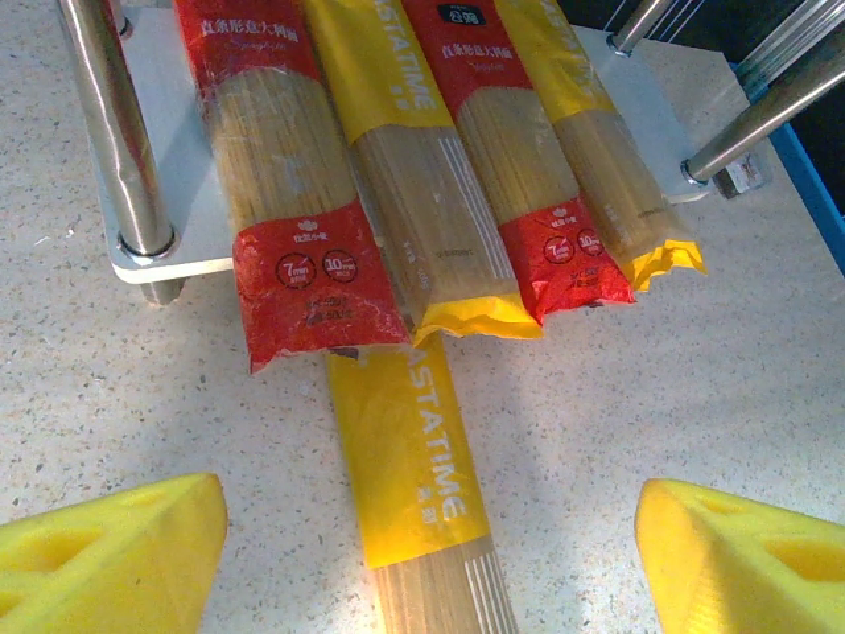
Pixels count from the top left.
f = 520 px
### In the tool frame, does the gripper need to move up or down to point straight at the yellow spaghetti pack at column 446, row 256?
Down

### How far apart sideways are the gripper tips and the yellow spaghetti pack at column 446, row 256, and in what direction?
Right 9 mm

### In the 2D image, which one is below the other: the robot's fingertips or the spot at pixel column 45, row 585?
The spot at pixel column 45, row 585

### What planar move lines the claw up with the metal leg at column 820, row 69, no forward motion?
Right 278 mm / up 65 mm

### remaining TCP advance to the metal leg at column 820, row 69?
About 344 mm

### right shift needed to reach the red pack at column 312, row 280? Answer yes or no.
No

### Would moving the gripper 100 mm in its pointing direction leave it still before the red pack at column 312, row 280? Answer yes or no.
Yes

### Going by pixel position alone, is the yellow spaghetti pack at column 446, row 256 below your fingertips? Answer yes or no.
No

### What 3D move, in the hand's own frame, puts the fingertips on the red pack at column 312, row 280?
Left 63 mm / down 34 mm / forward 182 mm

